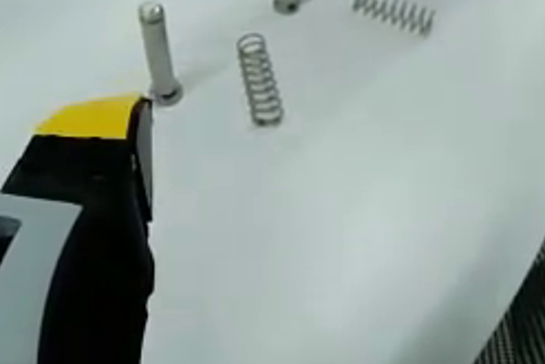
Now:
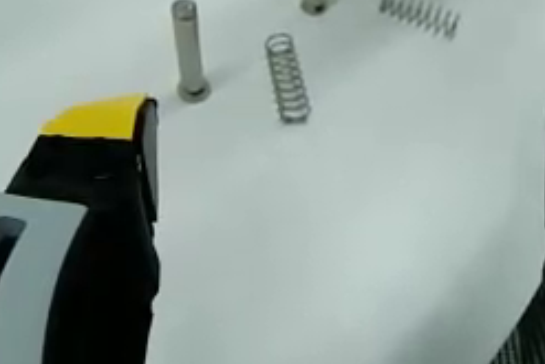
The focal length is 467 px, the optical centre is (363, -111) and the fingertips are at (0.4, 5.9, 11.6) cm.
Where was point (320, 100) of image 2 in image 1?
[293, 101]
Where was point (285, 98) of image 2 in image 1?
[257, 99]
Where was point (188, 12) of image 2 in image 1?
[155, 14]
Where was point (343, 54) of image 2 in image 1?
[316, 54]
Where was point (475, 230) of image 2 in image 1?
[456, 234]
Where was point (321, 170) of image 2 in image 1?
[299, 173]
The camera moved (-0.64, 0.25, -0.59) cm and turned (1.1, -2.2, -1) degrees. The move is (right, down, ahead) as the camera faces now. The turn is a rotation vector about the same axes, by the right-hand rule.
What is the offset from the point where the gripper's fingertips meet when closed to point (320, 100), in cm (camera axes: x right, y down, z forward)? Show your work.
Same point in image 1: (293, 101)
Lens distortion: too large to triangulate
Depth by eye: about 22.1 cm
Right of the camera: about -2.2 cm
Down from the camera: about 10.8 cm
From the fingertips = (right, down, depth) - fingertips = (-2.2, 10.8, 22.1) - (0.4, 5.9, 11.6) = (-2.6, 4.9, 10.5) cm
Between the fingers? no
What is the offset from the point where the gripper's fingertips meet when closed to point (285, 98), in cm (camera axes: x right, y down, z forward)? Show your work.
Same point in image 1: (257, 99)
Lens distortion: too large to triangulate
Depth by eye: about 21.9 cm
Right of the camera: about -4.0 cm
Down from the camera: about 10.6 cm
From the fingertips = (right, down, depth) - fingertips = (-4.0, 10.6, 21.9) - (0.4, 5.9, 11.6) = (-4.4, 4.7, 10.3) cm
Between the fingers? no
